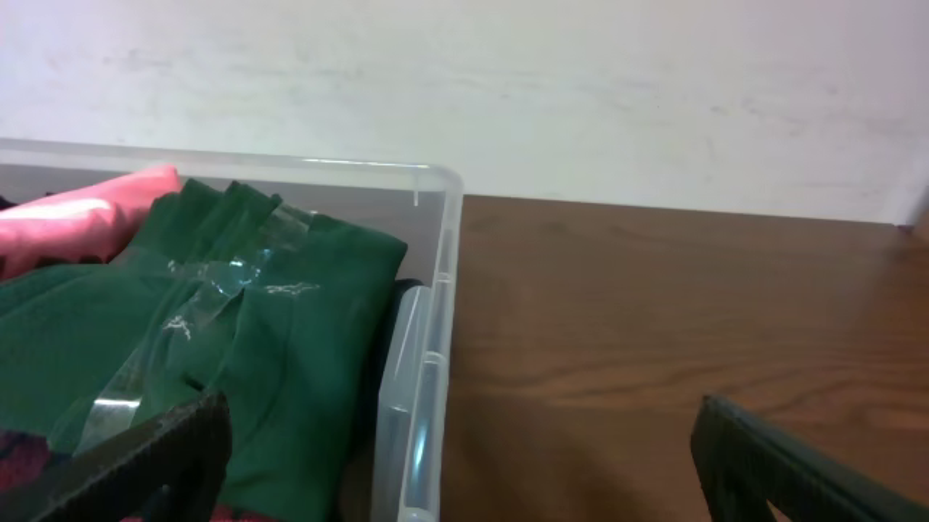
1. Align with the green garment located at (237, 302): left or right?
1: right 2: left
2
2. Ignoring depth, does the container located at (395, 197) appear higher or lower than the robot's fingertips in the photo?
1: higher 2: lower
1
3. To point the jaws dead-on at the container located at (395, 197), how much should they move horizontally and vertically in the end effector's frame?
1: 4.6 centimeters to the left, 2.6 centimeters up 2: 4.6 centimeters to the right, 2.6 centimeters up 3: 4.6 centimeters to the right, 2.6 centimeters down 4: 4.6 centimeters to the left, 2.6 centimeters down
4
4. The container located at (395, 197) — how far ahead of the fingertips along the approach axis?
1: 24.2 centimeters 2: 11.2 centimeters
1
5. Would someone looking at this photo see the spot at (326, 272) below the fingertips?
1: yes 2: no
2
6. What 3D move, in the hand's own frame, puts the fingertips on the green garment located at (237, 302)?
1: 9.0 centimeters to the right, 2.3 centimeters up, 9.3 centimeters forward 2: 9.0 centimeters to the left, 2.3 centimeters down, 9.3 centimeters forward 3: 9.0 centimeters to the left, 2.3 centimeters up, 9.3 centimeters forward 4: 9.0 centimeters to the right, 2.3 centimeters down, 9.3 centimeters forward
2
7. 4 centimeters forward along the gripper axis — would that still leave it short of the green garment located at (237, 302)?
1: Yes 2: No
1
